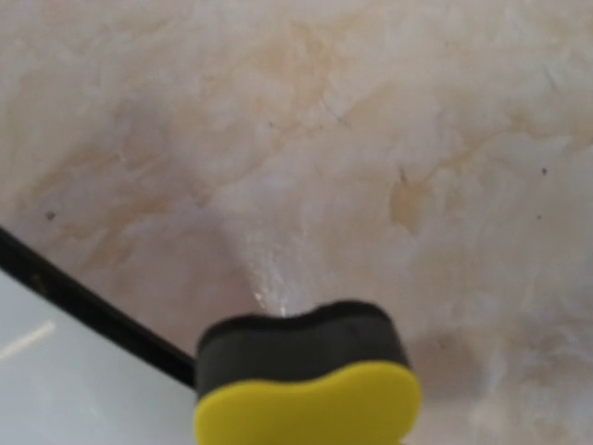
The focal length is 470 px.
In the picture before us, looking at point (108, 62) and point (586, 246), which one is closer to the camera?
point (586, 246)

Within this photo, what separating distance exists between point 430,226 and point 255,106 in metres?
0.084

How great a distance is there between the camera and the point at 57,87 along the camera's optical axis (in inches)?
8.45

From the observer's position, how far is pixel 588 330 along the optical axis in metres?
0.143

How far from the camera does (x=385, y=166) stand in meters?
0.171

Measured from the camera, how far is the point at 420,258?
16.1 centimetres

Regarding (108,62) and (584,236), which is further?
(108,62)

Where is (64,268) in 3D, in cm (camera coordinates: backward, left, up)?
(-18.8, 9.6, -1.9)

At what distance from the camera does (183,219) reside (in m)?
0.182

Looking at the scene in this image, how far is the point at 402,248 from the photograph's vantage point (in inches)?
6.40

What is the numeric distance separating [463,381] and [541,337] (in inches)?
1.20

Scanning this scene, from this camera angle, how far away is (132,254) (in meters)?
0.183

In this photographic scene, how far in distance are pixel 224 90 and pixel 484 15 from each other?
0.114 m

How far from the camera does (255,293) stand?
169 mm

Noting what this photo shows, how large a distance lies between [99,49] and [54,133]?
0.155 feet

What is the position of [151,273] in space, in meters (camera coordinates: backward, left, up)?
(-0.179, 0.055, -0.020)

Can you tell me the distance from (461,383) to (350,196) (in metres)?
0.076

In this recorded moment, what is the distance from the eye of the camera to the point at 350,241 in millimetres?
167

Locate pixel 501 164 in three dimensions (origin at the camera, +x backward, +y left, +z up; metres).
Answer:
(-0.163, -0.076, 0.021)
